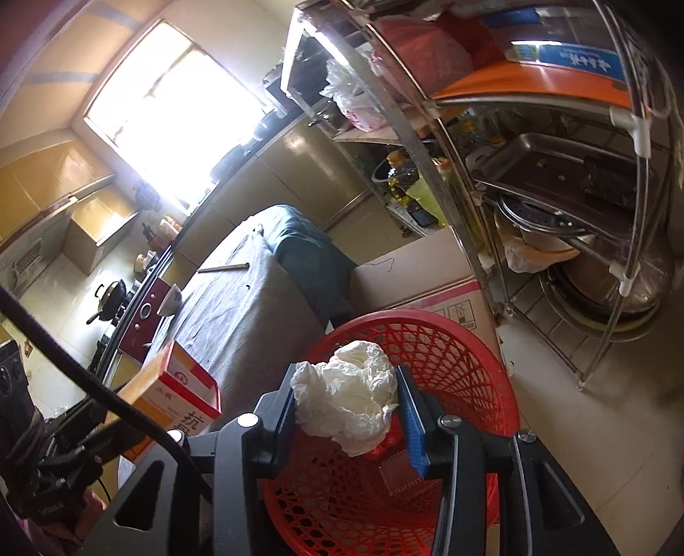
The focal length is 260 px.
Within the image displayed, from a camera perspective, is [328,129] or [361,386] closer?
[361,386]

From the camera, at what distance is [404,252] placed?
0.476 metres

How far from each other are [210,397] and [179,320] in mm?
600

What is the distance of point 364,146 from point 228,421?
1.162 m

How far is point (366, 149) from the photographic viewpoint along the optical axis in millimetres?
1030

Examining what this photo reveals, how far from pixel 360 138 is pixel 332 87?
15.8cm

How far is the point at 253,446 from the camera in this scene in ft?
0.229

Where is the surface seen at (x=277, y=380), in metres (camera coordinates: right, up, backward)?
(-0.074, -0.085, -0.267)

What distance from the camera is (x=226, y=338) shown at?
30.8 centimetres

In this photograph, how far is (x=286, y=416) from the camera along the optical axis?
0.275ft

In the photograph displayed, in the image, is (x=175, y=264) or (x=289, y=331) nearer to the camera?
(x=289, y=331)

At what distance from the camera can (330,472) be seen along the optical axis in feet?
0.857

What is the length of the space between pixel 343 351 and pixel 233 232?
0.779 meters

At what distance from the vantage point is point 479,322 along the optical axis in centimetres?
31.5

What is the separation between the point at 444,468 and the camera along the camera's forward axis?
6.4cm

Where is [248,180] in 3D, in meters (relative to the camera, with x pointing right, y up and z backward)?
(-0.613, 0.758, -1.444)

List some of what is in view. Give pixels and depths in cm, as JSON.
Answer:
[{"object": "red basket", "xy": [449, 368], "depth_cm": 23.8}]

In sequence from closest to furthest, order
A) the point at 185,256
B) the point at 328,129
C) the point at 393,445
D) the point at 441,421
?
1. the point at 441,421
2. the point at 393,445
3. the point at 328,129
4. the point at 185,256
